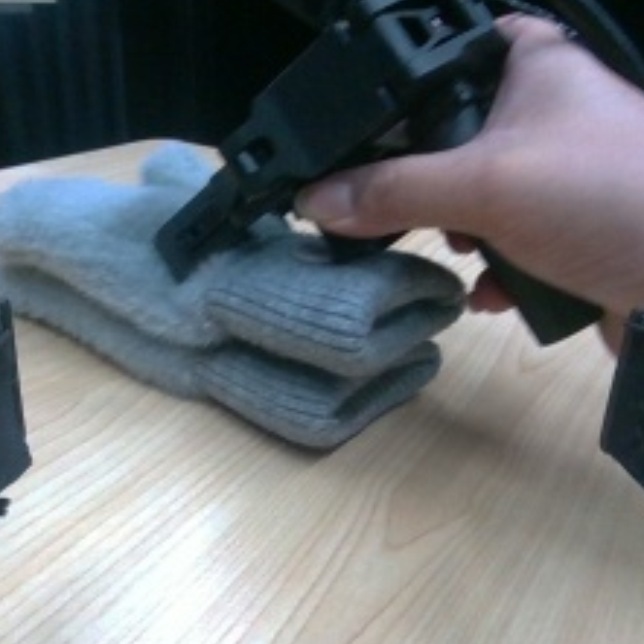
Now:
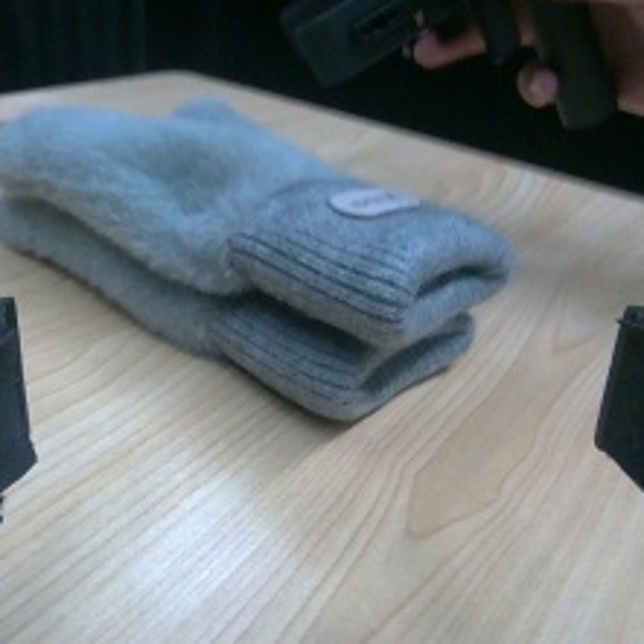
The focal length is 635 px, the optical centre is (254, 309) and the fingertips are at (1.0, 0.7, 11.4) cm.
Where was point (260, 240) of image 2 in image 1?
[232, 292]
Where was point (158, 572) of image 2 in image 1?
[157, 594]
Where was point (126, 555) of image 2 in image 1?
[126, 580]
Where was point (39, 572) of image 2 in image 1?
[46, 602]
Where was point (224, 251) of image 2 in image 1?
[201, 304]
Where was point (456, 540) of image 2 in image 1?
[431, 548]
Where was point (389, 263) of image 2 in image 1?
[344, 299]
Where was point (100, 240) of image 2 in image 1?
[90, 301]
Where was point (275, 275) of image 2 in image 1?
[247, 321]
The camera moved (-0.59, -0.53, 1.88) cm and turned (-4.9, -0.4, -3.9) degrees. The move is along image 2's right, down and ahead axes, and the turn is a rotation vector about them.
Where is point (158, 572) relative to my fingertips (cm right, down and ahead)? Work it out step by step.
In image 1: (157, 594)
Lens distortion: small
With the camera's turn undone = (157, 594) rotated by (4.9, 0.4, 3.9) degrees = (148, 524)
Shift in y = 524 - 572 = -48 px
Pixels from centre = 524 - 309 = 215 px
Depth = (focal length * move down - pixels from centre * move ahead) / shift = (635 * (-0.53) - 215 * 1.88) / (-48) = (-336.55 - 404.2) / (-48) = -740.75 / (-48) = 15.4 cm
Right of the camera = (x - centre x) * depth / focal length = (158 - 254) * 15.4 / 635 = -2.3 cm
Down from the camera = (y - centre y) * depth / focal length = (572 - 309) * 15.4 / 635 = 6.4 cm
Offset = (right, down, depth) - fingertips = (-2.3, 6.4, 15.4) - (1.0, 0.7, 11.4) = (-3.3, 5.7, 4.0) cm
Is that point where the fingertips would close? no
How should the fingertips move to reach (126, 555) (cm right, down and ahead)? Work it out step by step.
In image 1: (126, 580)
Lens distortion: small
With the camera's turn undone = (126, 580) rotated by (4.9, 0.4, 3.9) degrees = (119, 509)
Shift in y = 509 - 555 = -46 px
Pixels from centre = 509 - 309 = 200 px
Depth = (focal length * move down - pixels from centre * move ahead) / shift = (635 * (-0.53) - 200 * 1.88) / (-46) = (-336.55 - 376) / (-46) = -712.55 / (-46) = 15.5 cm
Right of the camera = (x - centre x) * depth / focal length = (126 - 254) * 15.5 / 635 = -3.1 cm
Down from the camera = (y - centre y) * depth / focal length = (555 - 309) * 15.5 / 635 = 6.0 cm
Offset = (right, down, depth) - fingertips = (-3.1, 6.0, 15.5) - (1.0, 0.7, 11.4) = (-4.1, 5.3, 4.1) cm
Is that point where the fingertips would close? no
